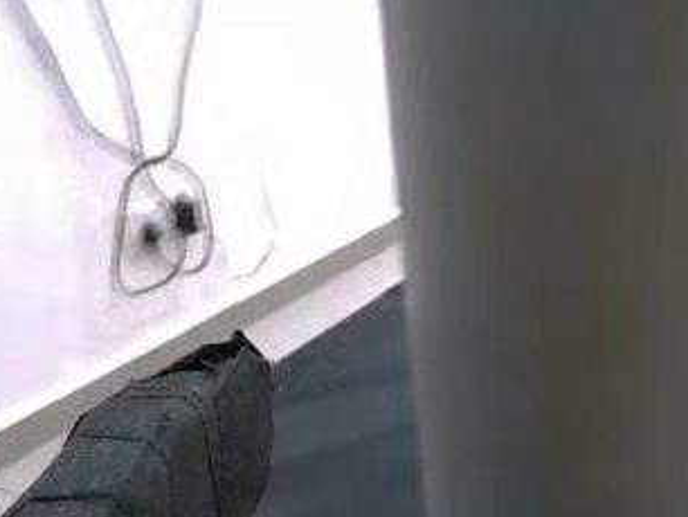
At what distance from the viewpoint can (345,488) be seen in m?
0.31

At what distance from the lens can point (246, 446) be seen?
0.10 m

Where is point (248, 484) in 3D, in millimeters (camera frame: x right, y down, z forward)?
(-10, 24, 99)

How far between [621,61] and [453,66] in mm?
13

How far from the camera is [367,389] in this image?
370 millimetres

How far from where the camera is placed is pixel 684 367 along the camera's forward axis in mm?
45

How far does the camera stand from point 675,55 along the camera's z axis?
4.1 cm

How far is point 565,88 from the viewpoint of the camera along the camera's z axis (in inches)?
1.77

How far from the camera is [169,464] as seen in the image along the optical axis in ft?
0.27

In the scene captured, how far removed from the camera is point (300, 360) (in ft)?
1.30

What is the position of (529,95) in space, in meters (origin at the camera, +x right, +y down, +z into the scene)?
(0.010, -0.009, 0.047)

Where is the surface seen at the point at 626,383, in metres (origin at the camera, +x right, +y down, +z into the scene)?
(0.015, 0.006, 0.046)

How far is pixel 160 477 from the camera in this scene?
0.260 feet

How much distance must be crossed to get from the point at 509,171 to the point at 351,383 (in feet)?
1.08
